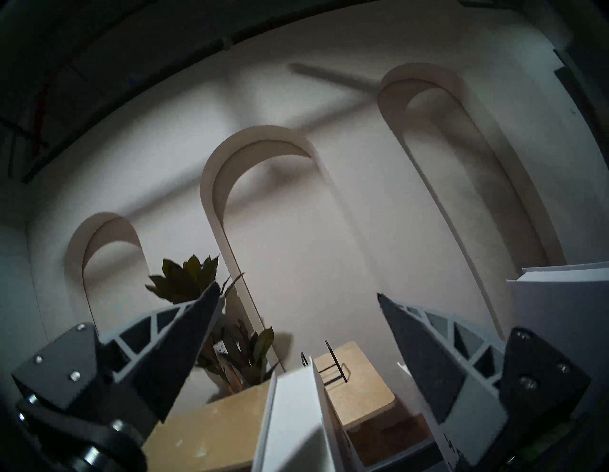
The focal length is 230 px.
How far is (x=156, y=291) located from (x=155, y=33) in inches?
136.79

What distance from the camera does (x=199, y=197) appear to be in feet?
4.71

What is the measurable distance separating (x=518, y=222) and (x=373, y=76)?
58.53 inches

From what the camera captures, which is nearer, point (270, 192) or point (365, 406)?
point (365, 406)

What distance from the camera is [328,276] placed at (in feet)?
4.92

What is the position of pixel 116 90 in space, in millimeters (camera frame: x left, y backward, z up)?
(1557, -1607, 1219)

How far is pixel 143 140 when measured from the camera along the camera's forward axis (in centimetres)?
153.9

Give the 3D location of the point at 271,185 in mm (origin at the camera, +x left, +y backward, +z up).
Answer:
(211, -1617, 352)

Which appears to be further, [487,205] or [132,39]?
[132,39]

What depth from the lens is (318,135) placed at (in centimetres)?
145.2

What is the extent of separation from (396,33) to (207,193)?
1.93m

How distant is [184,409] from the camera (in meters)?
1.40

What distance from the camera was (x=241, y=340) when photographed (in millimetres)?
1214

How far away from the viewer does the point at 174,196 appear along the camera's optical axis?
4.757 feet

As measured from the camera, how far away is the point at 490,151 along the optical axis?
1550mm

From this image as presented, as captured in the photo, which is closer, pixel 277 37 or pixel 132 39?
pixel 277 37

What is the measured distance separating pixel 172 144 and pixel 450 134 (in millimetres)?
2019
